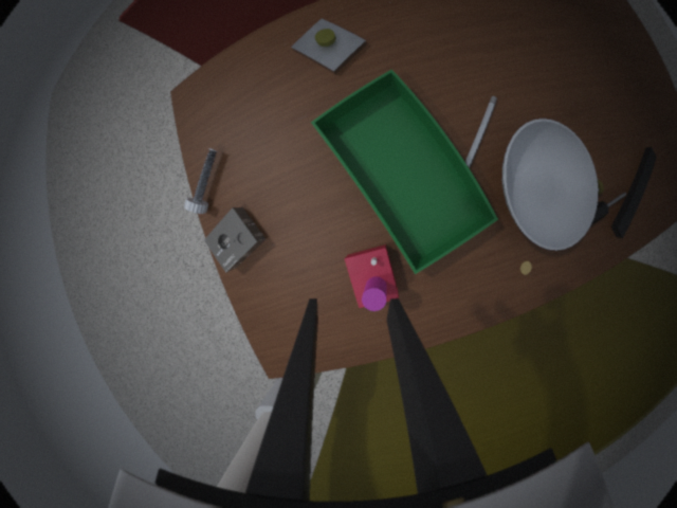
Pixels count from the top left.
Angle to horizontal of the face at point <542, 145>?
~40°

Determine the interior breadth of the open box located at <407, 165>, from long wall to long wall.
~4.5 inches

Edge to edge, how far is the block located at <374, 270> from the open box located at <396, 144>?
~0.5 inches

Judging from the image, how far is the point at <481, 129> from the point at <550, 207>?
~5.9 inches

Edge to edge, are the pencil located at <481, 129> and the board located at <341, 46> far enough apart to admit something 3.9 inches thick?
Yep

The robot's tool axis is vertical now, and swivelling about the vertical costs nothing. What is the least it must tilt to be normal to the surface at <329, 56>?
~0°

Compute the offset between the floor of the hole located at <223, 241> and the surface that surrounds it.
~0.4 inches

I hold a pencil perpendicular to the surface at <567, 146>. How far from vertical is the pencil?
~58°

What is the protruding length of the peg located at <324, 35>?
~0.4 inches

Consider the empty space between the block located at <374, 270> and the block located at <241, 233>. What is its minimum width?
~4.8 inches

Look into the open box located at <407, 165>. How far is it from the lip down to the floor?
~1.5 inches

